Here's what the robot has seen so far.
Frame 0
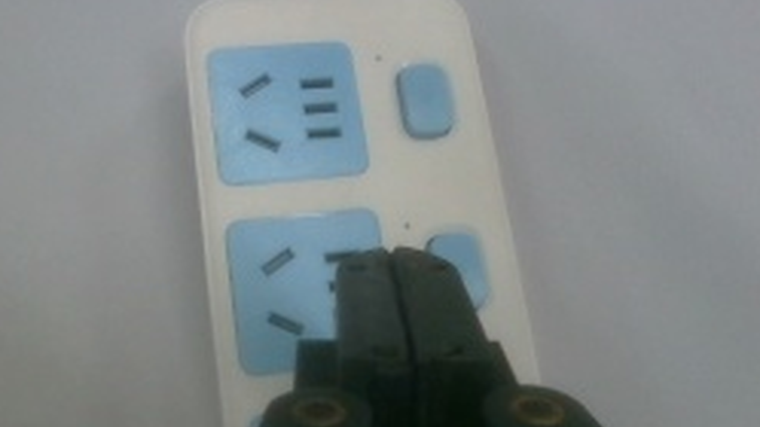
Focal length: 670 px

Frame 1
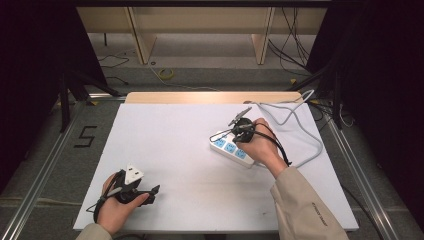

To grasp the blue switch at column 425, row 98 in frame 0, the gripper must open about 0.5 inches.
